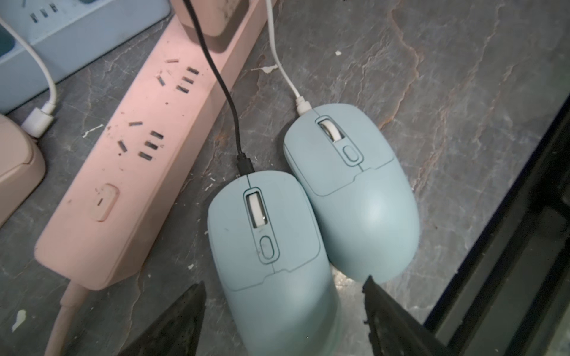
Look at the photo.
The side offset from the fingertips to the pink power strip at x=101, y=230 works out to 9.5 centimeters left.
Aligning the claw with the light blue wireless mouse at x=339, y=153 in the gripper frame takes 3.1 centimeters right and 4.9 centimeters up.
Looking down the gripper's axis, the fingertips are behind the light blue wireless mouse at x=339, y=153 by 4.4 centimeters.
